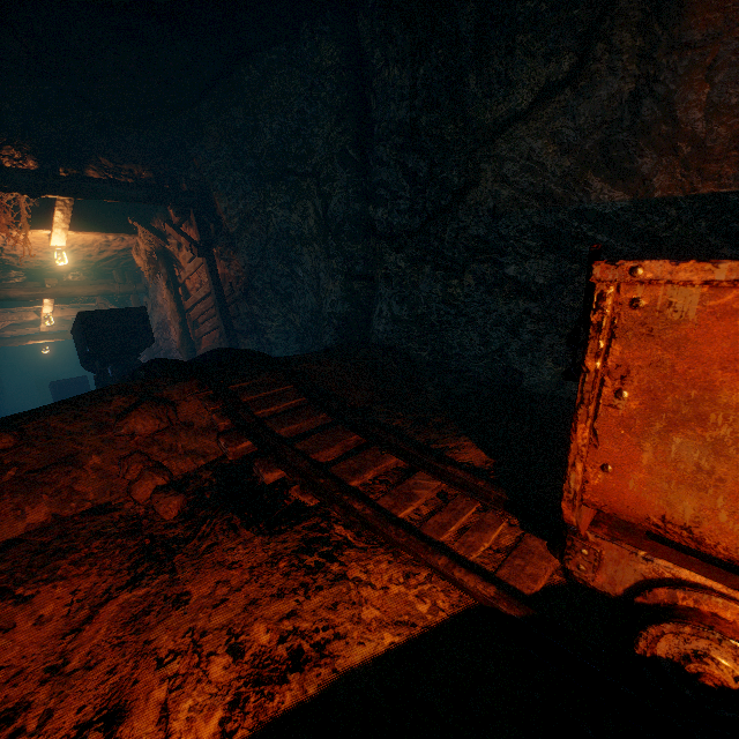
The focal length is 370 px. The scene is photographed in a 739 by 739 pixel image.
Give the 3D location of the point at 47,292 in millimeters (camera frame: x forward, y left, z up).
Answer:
(10664, 9281, 2216)

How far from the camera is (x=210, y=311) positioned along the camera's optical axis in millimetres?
8805

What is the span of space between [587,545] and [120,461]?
267cm

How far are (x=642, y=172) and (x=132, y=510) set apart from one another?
4.65 metres

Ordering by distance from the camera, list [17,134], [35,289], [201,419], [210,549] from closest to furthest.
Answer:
1. [210,549]
2. [201,419]
3. [17,134]
4. [35,289]

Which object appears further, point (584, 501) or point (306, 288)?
point (306, 288)

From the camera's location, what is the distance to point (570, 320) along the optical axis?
12.9 ft

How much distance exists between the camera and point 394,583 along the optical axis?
1641 millimetres

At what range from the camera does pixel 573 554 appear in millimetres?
1388

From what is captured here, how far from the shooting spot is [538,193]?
12.3 feet

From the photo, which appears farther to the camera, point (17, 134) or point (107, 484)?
point (17, 134)

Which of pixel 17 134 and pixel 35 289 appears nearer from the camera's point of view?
pixel 17 134

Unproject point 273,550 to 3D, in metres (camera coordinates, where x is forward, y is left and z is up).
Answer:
(1.84, 0.48, -0.90)

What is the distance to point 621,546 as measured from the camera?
1.28 metres

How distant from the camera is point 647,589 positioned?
121 centimetres

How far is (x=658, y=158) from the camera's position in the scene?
3.02 m

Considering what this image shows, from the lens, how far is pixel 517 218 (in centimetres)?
396

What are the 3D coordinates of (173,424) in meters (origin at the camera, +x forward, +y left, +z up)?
(2.74, 1.45, -0.41)

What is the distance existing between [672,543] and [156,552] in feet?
7.83

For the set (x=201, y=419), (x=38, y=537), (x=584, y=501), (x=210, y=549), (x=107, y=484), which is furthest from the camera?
(x=201, y=419)

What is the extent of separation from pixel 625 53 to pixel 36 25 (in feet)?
20.2

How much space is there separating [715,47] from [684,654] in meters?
3.71

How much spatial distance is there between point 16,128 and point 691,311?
8.58m
